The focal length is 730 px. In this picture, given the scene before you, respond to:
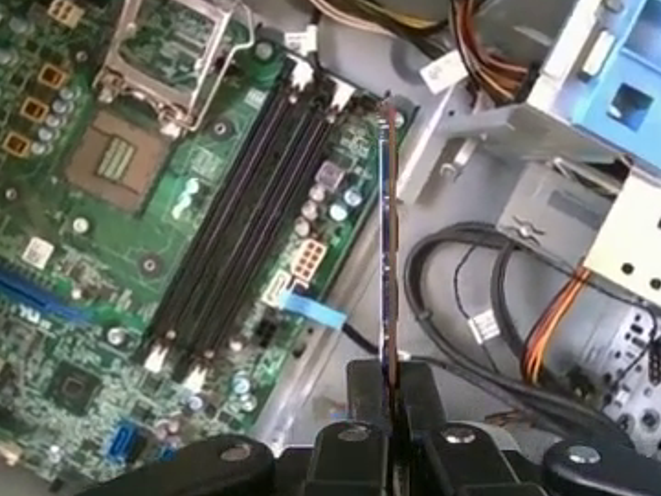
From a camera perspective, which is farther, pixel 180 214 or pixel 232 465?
pixel 180 214

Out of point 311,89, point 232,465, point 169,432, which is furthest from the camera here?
point 169,432

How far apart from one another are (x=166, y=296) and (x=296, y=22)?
0.15 m

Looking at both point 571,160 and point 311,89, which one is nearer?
point 571,160

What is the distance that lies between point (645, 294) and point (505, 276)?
0.16 meters

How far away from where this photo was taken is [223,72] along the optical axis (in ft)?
1.10

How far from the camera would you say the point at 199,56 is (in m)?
0.35

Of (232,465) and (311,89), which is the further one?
(311,89)

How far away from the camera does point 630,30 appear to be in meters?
0.20

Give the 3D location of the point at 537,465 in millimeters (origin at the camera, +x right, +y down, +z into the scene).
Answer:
(32, 33, 114)

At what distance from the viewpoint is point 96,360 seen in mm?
366

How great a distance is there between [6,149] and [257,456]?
28.4cm

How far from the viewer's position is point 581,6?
20.3cm

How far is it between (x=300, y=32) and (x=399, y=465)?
0.27m

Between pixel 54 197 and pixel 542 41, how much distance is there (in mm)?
239

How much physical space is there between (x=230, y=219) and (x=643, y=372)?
0.21 meters

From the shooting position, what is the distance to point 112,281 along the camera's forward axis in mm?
361

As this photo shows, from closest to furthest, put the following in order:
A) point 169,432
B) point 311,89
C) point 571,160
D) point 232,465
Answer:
point 232,465 → point 571,160 → point 311,89 → point 169,432

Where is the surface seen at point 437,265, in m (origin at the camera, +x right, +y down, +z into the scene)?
(0.056, 0.009, 0.380)

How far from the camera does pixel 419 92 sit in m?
0.36

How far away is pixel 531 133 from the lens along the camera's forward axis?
9.69 inches

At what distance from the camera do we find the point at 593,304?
0.38 m

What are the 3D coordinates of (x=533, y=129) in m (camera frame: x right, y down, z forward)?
(0.068, -0.040, 0.241)
